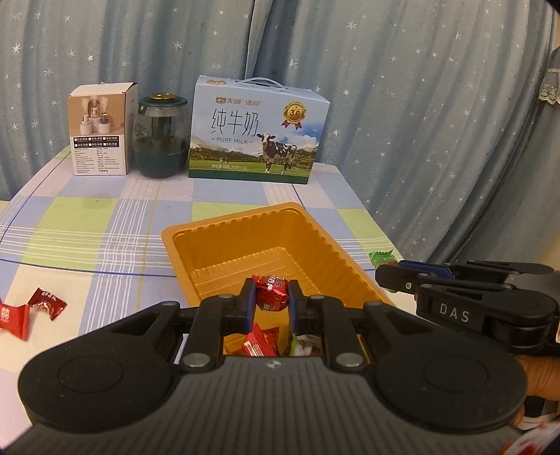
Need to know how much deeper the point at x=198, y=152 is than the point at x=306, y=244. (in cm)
11.9
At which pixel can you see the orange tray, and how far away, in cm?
x=224, y=241, 35.2 centimetres
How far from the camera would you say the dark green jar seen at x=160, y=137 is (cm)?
45.8
